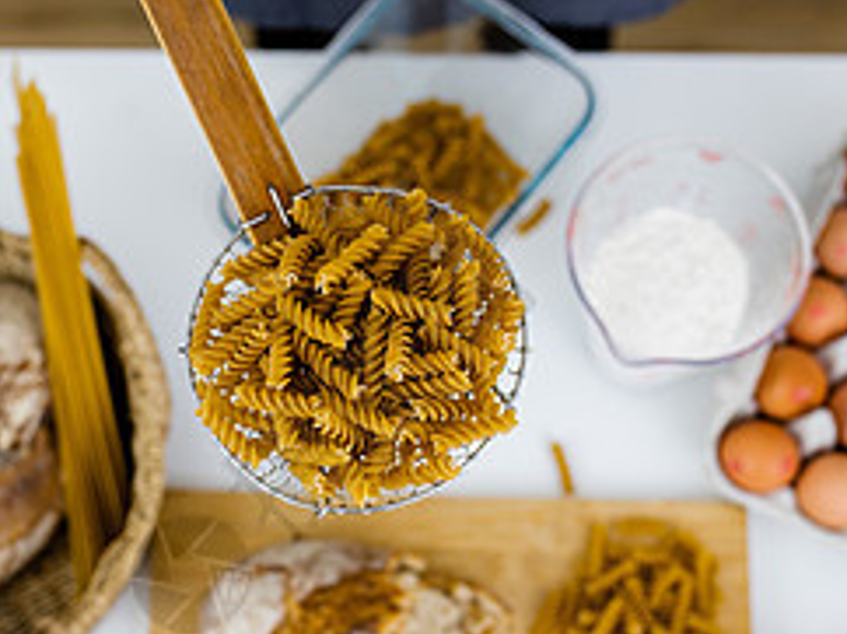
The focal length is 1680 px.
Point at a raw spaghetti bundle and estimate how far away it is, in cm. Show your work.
Position in the image: (71, 348)
Edge pixels: (29, 85), (89, 583)
Size in pixels = √((89 − 29)² + (583 − 85)²) = 502 px
Real size ≈ 25.7 cm
Distance = focal length × real size / size in pixels = 1680 × 25.7 / 502 = 86.0 cm
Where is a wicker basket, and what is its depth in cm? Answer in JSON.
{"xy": [5, 611], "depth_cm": 90.6}
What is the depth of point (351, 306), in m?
0.658
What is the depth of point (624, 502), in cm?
92.2
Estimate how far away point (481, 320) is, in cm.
67.6
